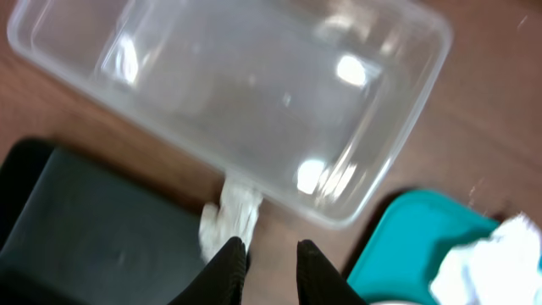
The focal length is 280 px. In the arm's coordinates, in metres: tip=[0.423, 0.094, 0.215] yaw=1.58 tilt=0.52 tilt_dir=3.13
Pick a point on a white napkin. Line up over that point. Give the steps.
White napkin: pixel (488, 275)
Where the gripper would land: (268, 196)
Offset right in the image ≈ 0.227 m
Offset up in the image ≈ -0.079 m
Image right, in the arm's axes = (cos(yaw), sin(yaw)) = (cos(1.58), sin(1.58)) = (-0.009, 1.000)
Image up, in the arm's axes = (-sin(yaw), cos(yaw)) = (-1.000, -0.009)
Move = offset right × image right + offset up × image up = 0.227 × (-0.009, 1.000) + (-0.079) × (-1.000, -0.009) = (0.077, 0.228) m
New position = tip + move = (0.423, 0.094) + (0.077, 0.228) = (0.500, 0.322) m
Length of the move = √(0.077² + 0.228²) = 0.241 m
Already lined up (within 0.02 m)? 0.241 ≥ 0.02, so no
